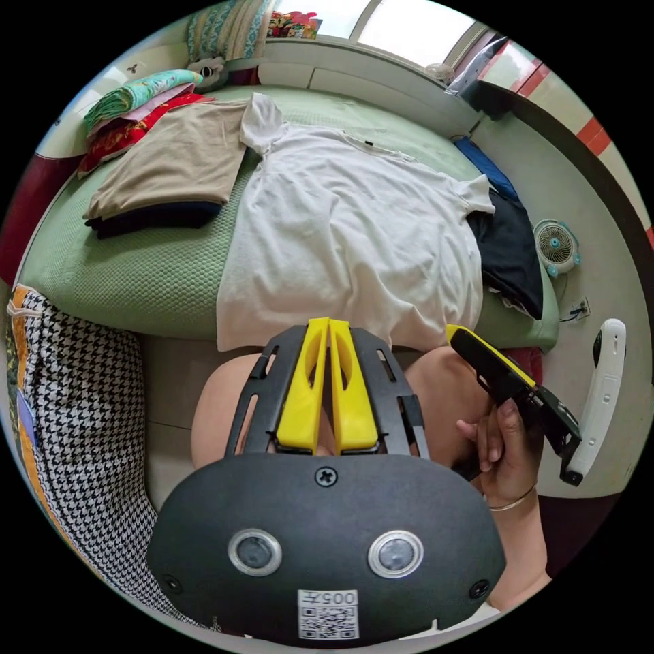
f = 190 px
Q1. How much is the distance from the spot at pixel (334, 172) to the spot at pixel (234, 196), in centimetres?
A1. 21.5

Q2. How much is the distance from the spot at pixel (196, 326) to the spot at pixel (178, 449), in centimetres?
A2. 65.1

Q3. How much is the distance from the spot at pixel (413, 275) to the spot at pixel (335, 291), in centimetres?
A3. 13.8

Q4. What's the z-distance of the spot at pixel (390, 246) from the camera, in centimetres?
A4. 29.0

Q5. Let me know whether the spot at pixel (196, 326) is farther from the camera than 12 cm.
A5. yes

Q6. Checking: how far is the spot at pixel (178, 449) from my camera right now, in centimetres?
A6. 51.0

